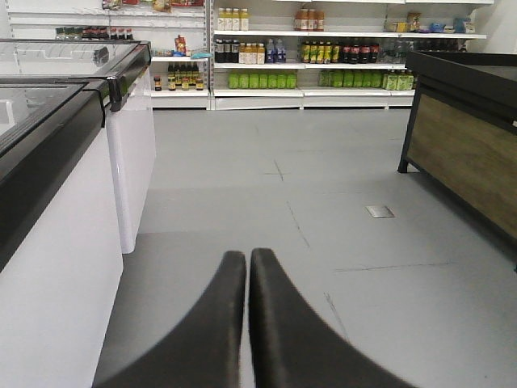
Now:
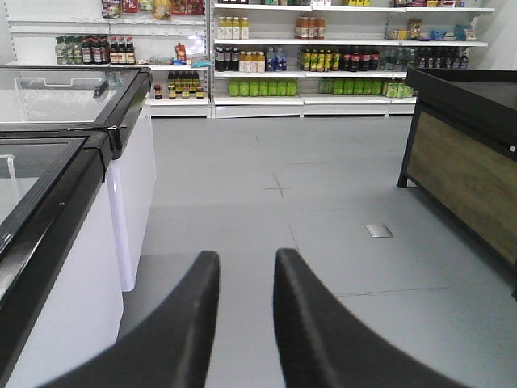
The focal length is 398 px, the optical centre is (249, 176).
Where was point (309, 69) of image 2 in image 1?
[309, 61]
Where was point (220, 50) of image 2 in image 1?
[220, 42]
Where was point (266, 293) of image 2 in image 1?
hidden
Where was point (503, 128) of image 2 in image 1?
[504, 100]
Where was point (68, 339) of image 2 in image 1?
[66, 267]
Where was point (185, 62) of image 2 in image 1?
[185, 54]
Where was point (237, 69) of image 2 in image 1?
[236, 60]
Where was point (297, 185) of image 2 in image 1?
[297, 170]
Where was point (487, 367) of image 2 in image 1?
[491, 336]
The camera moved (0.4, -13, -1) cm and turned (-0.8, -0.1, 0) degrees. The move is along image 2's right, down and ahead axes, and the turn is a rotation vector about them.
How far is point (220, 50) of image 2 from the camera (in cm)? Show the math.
Match in image 1: (220, 42)
Lens distortion: small
Corrected for the turn = (220, 42) rotated by (0.8, 0.1, 0) degrees = (221, 36)
Parallax in y = 36 - 50 = -14 px
Pixels from centre = 36 - 176 = -140 px
Depth = (focal length * move down - pixels from centre * move ahead) / parallax = (398 * (-13) - (-140) * (-1)) / (-14) = (-5174 - 140) / (-14) = -5314 / (-14) = 379.6 cm
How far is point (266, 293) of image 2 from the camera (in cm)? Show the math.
Match in image 1: hidden, so can't triangulate
Estimated depth ~ 164.5 cm
